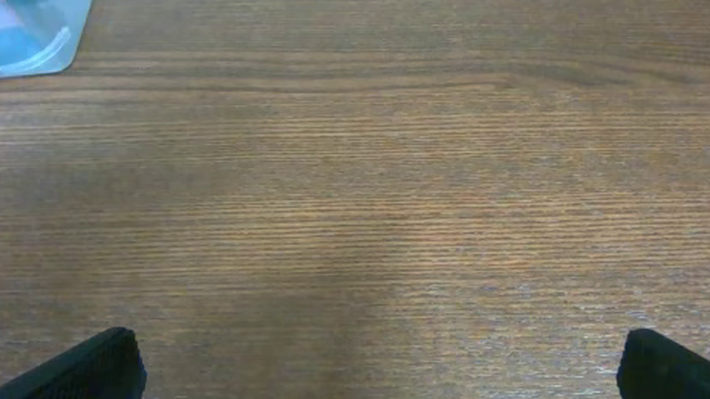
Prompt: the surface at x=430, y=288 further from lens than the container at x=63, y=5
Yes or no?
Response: No.

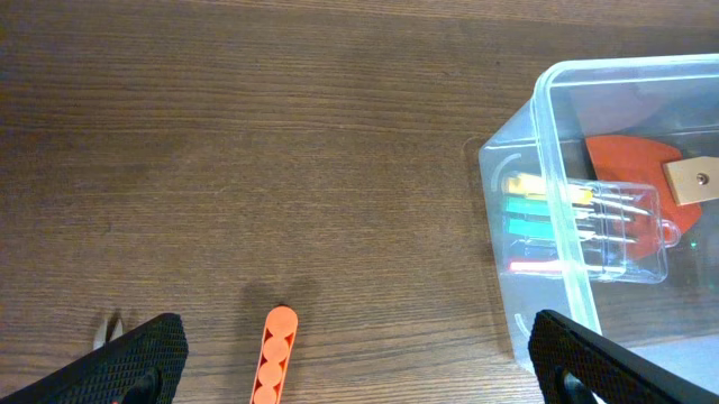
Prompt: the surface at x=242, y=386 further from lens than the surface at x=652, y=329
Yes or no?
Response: No.

